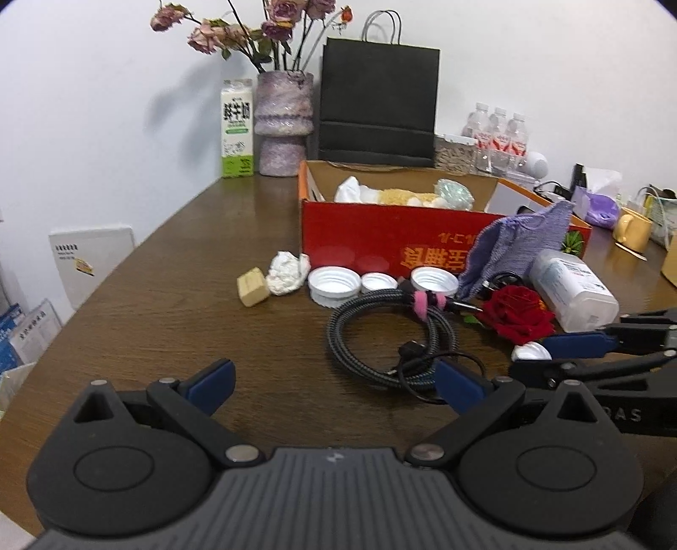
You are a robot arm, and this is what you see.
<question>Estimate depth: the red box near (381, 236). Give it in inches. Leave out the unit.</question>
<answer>10.1</answer>
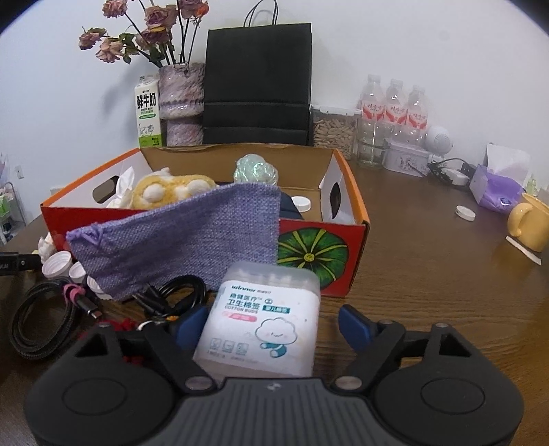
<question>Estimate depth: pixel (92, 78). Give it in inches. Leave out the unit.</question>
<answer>23.3</answer>
